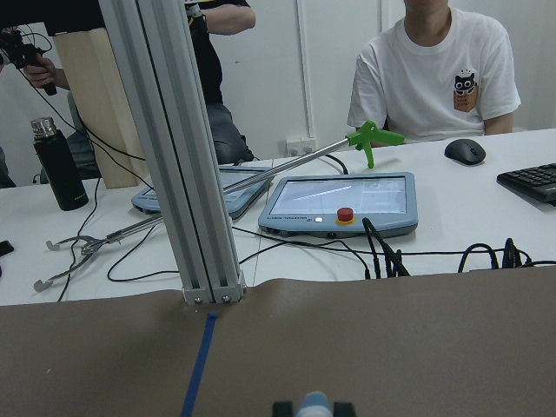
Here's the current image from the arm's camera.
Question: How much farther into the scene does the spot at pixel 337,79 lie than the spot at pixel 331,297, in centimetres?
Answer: It's 178.7cm deeper.

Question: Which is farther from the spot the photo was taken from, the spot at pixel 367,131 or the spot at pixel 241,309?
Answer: The spot at pixel 367,131 is farther.

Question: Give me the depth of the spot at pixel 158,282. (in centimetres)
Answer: 70.4cm from the camera.

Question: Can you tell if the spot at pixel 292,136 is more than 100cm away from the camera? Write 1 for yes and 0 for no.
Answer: 1

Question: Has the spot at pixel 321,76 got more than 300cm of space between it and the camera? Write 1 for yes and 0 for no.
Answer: 0

